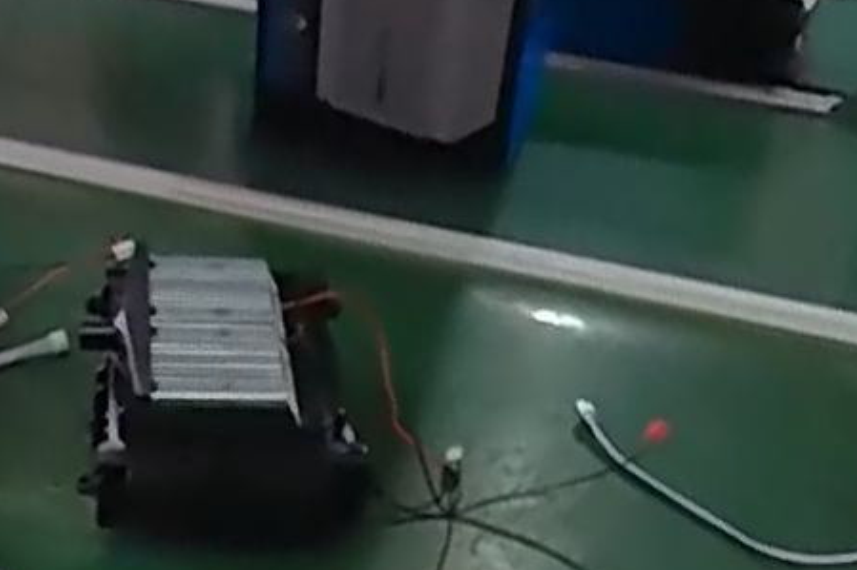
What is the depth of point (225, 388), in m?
0.668
